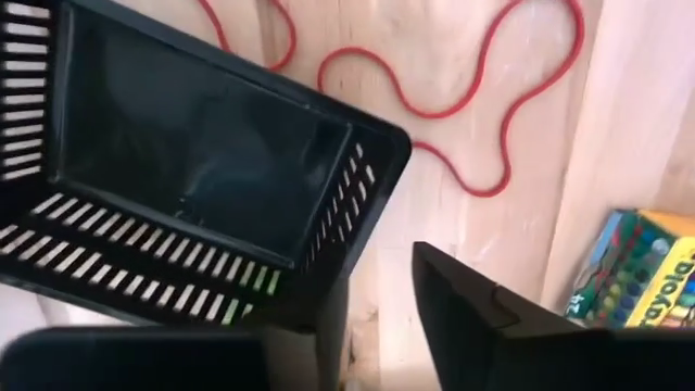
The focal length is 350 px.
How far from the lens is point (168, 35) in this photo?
95 millimetres

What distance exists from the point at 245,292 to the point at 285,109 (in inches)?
3.42

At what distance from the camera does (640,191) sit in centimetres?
17.0

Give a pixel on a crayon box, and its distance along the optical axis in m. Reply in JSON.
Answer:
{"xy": [641, 273], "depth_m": 0.164}

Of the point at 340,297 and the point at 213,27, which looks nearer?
the point at 340,297

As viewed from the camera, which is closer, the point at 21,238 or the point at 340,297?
the point at 340,297

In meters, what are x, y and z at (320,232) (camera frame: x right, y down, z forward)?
(-0.014, 0.016, 0.165)

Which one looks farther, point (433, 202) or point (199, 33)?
point (433, 202)

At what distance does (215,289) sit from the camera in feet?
0.52

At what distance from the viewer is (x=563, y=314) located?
0.20 metres

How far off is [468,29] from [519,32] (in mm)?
21

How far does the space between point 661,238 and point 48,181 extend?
0.28 metres

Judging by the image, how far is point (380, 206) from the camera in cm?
11.5

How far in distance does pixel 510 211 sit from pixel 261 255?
129 millimetres

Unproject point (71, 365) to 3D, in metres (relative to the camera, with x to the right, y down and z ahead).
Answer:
(-0.028, 0.017, 0.035)

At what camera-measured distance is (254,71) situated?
9.9cm

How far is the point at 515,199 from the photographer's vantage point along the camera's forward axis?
0.566 ft

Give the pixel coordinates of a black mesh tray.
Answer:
[186,163]

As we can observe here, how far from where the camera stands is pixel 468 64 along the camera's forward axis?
0.15 metres
